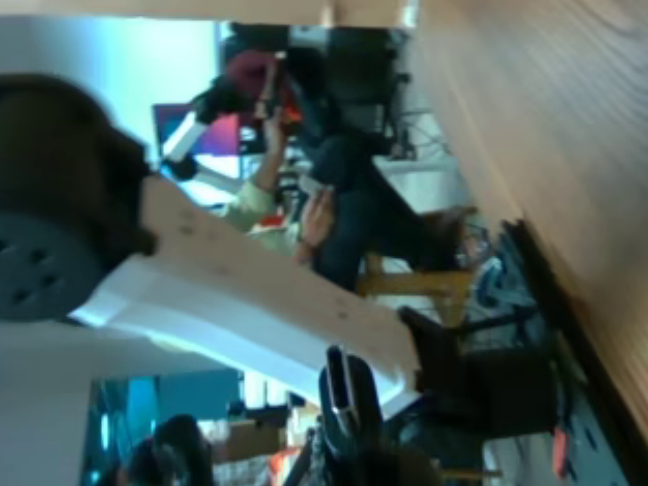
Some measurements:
Please report the distance between the lens and the spot at pixel (636, 396). No need to be exact.
Answer: I'd say 41 cm.
What's the as-the-crow-flies distance from the spot at pixel (636, 396) to the spot at pixel (274, 356)? No need to be exact.
Answer: Approximately 24 cm.
How much distance separates the camera from the spot at pixel (506, 180)? No need to be exact.
Answer: About 59 cm.
At what distance from the camera does the spot at pixel (489, 292) appear? No need to be exact.
Answer: 57 cm, roughly.
Compared with the spot at pixel (5, 371), is the spot at pixel (42, 214) closer to the camera? Write 1 for yes and 0 for no.
Answer: 1
Please tell me the depth of the spot at pixel (15, 375) as seen from the camera. No need to be exact.
Answer: 517 cm.
